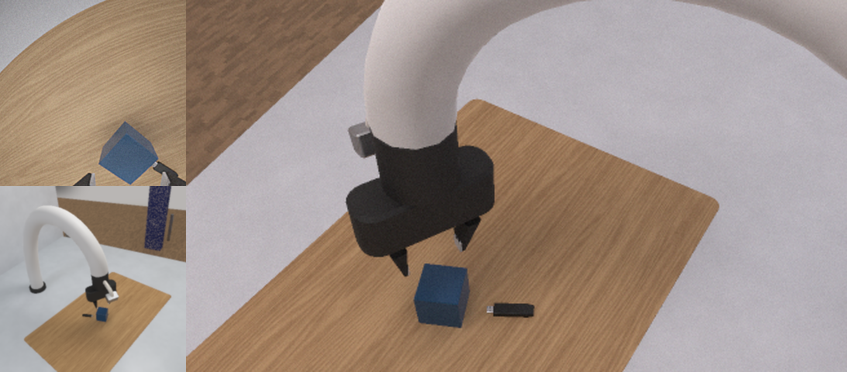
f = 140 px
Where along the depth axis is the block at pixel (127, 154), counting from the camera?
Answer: 125 mm
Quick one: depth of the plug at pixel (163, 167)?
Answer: 155 mm
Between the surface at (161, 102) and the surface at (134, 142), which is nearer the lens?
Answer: The surface at (134, 142)
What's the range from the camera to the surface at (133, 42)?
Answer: 160 mm
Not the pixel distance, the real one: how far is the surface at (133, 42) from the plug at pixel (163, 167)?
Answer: 165 mm
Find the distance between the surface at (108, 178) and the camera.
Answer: 177 mm
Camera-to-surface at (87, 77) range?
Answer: 173 mm
